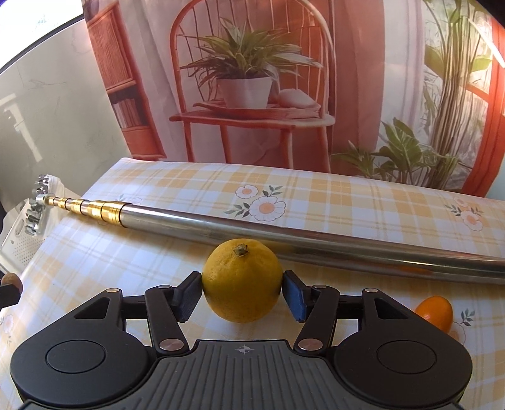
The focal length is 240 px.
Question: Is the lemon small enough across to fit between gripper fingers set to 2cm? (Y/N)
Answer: N

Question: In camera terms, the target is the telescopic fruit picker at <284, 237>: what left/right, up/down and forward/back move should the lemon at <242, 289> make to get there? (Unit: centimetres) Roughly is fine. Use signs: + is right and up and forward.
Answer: (3, 2, 7)

